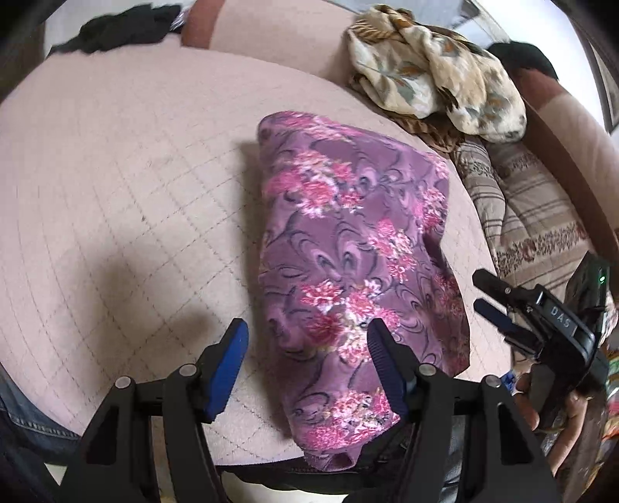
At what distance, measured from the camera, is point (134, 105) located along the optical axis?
8.42 inches

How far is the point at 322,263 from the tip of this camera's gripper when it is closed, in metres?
0.037

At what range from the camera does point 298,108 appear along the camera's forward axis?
1.111ft

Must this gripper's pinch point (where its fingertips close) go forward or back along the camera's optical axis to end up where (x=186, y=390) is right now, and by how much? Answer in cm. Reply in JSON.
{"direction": "back", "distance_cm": 6.9}

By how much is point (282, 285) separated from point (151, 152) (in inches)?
8.41

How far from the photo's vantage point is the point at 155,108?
0.741 feet

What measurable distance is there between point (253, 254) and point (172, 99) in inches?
10.99

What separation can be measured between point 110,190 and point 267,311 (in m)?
0.197

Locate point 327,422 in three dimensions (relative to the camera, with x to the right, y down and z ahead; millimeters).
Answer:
(10, 92, 111)

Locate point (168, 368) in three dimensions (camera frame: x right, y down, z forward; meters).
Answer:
(-0.101, 0.079, 0.137)

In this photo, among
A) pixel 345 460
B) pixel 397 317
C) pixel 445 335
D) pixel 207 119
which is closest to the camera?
pixel 345 460

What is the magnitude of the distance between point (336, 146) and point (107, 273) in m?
0.212

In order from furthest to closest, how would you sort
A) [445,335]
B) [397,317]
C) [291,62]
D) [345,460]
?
[291,62] → [445,335] → [397,317] → [345,460]

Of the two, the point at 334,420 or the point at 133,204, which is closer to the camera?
the point at 334,420

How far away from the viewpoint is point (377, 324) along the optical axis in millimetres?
103

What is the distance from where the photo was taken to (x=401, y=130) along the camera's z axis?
463mm

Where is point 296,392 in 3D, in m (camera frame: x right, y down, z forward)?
(-0.007, 0.076, 0.121)

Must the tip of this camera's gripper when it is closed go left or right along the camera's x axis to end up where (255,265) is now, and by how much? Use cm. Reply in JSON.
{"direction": "left", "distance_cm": 4.5}

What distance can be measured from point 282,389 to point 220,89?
1.344 feet

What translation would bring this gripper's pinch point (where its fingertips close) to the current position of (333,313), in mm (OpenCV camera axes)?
(15, -3, 7)

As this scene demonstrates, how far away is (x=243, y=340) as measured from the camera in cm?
10.7

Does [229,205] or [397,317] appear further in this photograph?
[229,205]

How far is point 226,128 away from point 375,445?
391 millimetres

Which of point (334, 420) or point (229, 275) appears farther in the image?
point (229, 275)

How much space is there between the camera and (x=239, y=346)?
0.099 m

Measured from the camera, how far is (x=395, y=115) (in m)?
0.461

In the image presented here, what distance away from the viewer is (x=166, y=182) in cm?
19.5
